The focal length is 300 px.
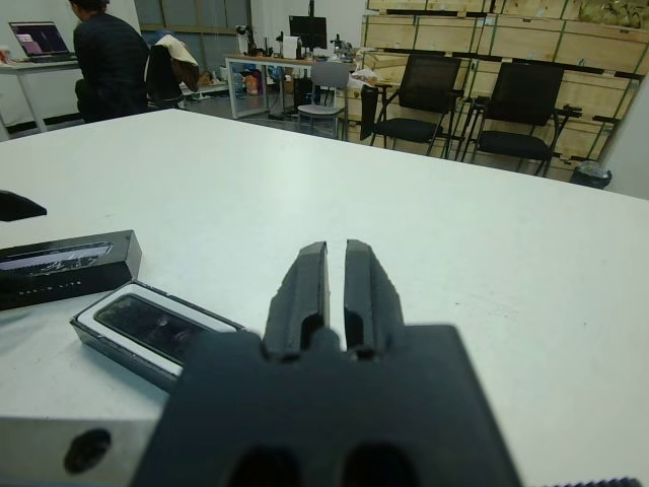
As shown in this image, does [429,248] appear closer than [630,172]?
Yes

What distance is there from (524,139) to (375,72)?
1580 millimetres

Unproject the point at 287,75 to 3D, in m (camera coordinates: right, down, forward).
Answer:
(-0.719, -2.810, 4.570)

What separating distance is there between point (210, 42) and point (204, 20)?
0.853 feet

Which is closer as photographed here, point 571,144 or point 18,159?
point 18,159

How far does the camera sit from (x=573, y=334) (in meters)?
0.235

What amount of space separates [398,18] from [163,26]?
316.6 cm

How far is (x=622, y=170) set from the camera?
2073 mm

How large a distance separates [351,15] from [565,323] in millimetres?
4676

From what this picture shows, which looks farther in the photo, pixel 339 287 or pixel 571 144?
pixel 571 144

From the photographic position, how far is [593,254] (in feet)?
1.091

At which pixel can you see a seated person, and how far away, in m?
(106,60), 1.748 m

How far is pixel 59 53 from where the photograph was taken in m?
2.173

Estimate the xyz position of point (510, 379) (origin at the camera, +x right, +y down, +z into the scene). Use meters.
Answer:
(0.117, 0.080, 0.200)

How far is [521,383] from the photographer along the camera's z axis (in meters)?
0.198

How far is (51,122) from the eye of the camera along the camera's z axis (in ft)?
10.194

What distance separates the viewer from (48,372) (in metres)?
0.185

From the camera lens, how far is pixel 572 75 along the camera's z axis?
6.944ft
